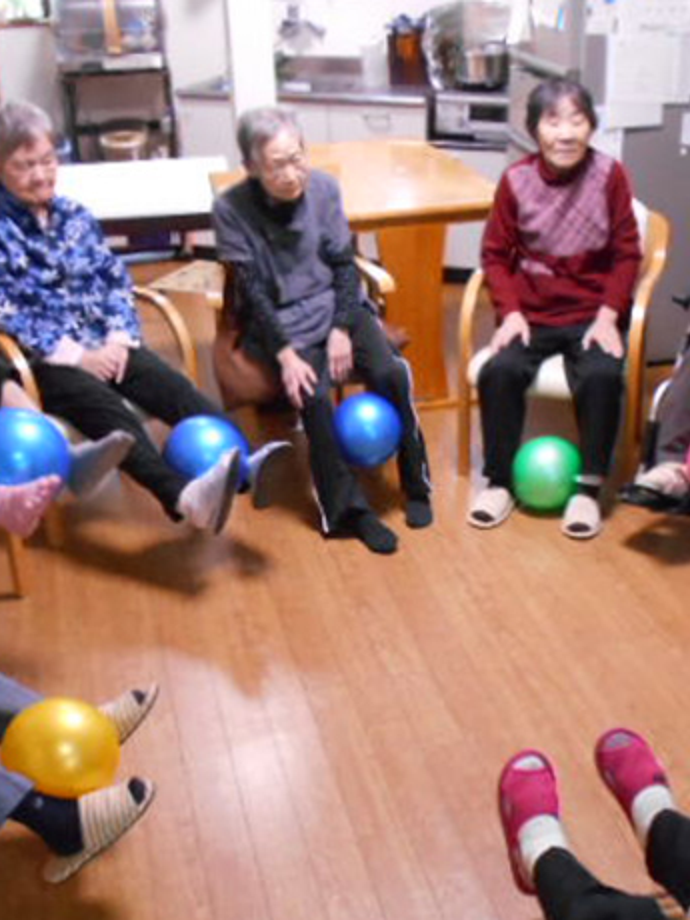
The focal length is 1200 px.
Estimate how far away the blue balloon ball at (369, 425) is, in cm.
322.7
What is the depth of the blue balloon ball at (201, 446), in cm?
306.1
